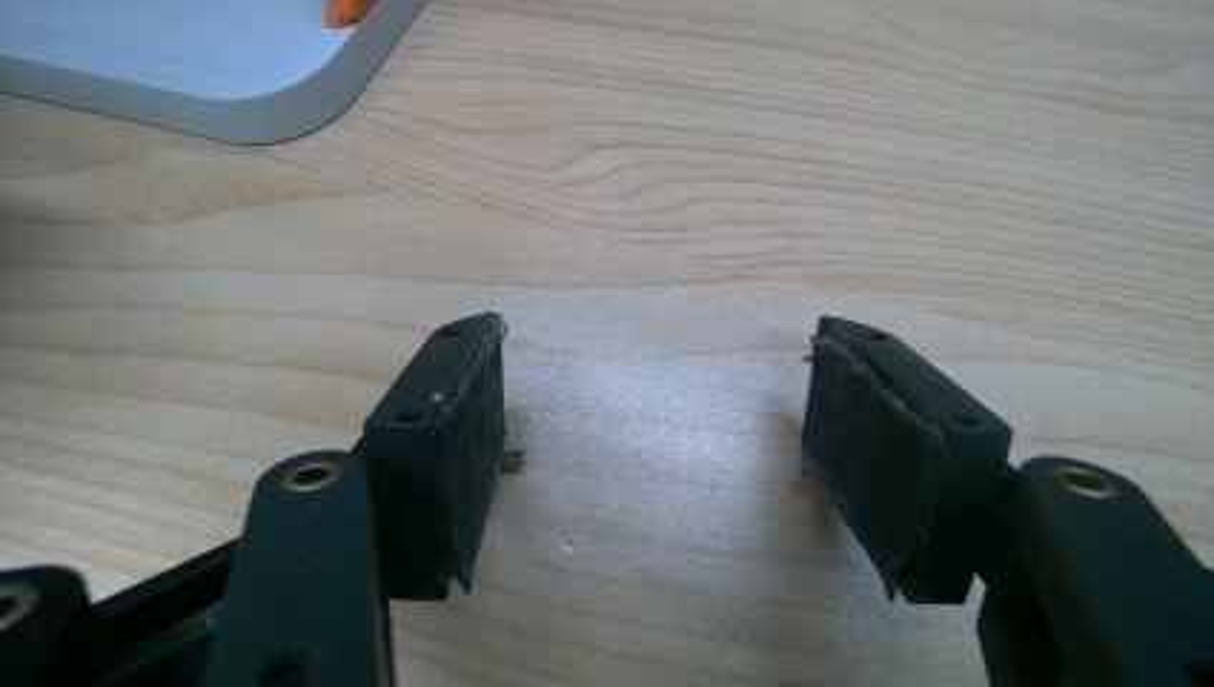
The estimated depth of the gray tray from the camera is 13.7 centimeters.
